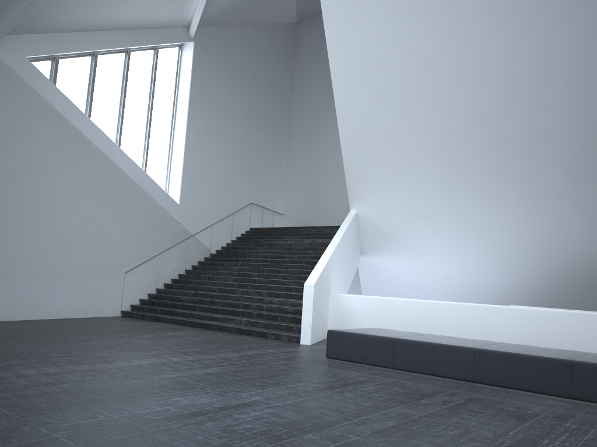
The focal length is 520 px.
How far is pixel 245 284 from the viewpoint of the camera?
49.6ft

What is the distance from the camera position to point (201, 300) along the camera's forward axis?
14596 millimetres

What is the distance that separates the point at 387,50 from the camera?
37.8 ft

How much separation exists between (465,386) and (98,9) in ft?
39.9

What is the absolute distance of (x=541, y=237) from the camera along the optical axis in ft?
41.2

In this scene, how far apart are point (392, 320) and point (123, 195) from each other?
28.1 feet

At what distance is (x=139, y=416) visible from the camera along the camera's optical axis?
14.8 feet

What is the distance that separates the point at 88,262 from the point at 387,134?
864cm

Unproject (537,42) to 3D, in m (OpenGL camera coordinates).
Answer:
(4.32, 3.28, -9.36)

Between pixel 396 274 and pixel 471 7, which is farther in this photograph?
pixel 396 274

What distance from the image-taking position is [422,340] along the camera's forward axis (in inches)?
287

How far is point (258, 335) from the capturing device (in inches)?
460

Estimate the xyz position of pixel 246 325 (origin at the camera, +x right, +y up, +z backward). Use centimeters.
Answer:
(-124, -247, -1247)

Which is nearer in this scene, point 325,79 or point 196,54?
point 196,54

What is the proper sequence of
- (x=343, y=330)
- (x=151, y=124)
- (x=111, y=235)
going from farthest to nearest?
(x=151, y=124) > (x=111, y=235) > (x=343, y=330)

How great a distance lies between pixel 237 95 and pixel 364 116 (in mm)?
9221

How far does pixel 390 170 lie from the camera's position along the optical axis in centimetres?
1428

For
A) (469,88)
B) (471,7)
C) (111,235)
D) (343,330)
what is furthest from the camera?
(111,235)

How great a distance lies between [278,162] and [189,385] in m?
19.7

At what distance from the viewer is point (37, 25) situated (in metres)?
12.0

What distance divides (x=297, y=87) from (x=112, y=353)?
20.5 m

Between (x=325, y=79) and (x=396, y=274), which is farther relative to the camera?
(x=325, y=79)

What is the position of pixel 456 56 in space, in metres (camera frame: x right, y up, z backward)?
(3.23, 3.42, -10.55)
